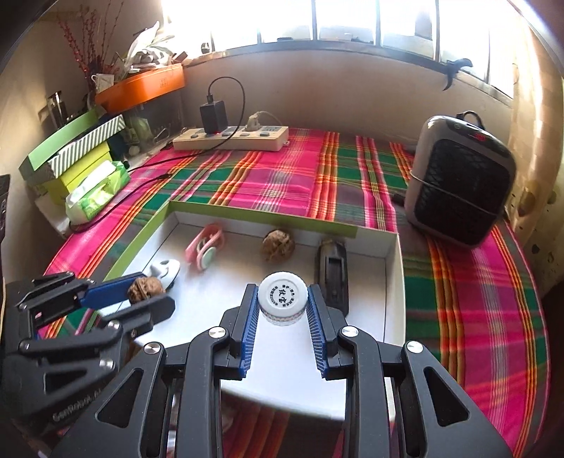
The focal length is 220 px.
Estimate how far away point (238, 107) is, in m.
0.489
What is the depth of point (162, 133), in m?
0.487
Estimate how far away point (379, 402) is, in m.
0.043
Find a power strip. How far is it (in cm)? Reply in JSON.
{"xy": [233, 142], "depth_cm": 37.7}
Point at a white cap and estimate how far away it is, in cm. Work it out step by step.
Pixel: (283, 293)
Edges: (258, 298), (308, 298)
Size in pixels = 308 - 258 = 50 px
Actual size ≈ 2.6 cm
Depth = focal length × actual size / size in pixels = 220 × 2.6 / 50 = 11.4 cm
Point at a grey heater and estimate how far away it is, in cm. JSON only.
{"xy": [458, 183], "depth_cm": 15.2}
